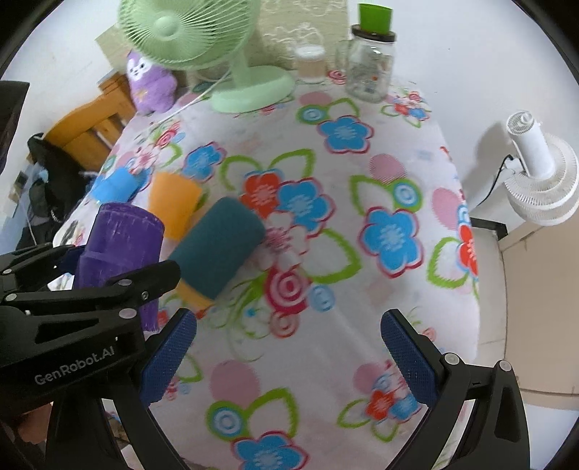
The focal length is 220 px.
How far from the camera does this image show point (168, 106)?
15.37 inches

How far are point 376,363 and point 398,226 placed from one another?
0.157 m

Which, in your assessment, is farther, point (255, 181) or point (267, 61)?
point (267, 61)

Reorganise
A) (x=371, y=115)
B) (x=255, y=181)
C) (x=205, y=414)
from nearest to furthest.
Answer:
(x=205, y=414) → (x=255, y=181) → (x=371, y=115)

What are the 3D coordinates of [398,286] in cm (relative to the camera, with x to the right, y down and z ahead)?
(11.9, 4.2, 21.7)

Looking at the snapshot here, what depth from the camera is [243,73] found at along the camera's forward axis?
31.9cm

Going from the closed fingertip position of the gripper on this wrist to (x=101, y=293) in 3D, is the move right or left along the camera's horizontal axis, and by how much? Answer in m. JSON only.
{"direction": "left", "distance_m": 0.079}

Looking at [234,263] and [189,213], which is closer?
[234,263]

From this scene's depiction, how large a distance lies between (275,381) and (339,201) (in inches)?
8.50

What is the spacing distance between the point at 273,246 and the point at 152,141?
14.06 inches

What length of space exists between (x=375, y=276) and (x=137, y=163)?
0.453 m

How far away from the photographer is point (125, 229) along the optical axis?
0.103 metres

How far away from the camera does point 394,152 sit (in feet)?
0.906

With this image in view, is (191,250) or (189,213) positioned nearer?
(191,250)

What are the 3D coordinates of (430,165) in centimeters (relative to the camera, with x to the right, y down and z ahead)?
(21.1, -12.2, 26.3)

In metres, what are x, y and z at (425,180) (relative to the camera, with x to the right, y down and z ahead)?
(0.191, -0.093, 0.256)

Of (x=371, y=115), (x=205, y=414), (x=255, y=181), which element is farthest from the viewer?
(x=371, y=115)

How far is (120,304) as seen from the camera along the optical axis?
73 millimetres

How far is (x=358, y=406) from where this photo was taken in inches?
7.09

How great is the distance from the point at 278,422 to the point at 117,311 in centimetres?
21.0

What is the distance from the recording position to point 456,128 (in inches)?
17.05

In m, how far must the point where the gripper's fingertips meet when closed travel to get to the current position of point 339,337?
0.109

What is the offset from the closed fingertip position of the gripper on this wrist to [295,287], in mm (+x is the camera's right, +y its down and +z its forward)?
(7, 5, 102)

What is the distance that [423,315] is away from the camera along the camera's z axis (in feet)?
0.663

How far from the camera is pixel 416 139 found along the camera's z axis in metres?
0.281

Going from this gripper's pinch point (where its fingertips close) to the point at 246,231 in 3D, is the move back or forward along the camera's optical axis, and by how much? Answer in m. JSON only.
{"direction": "forward", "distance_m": 0.082}

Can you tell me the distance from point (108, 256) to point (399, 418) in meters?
0.294
